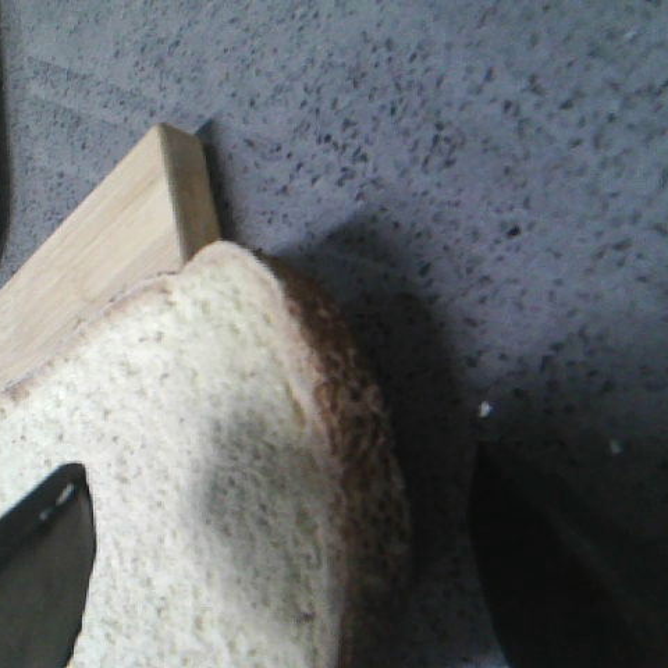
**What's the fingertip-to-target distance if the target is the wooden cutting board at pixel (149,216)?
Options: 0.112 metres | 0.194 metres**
0.112 metres

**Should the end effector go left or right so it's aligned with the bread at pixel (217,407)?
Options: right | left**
left

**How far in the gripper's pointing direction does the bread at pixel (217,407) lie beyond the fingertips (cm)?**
2.6 centimetres

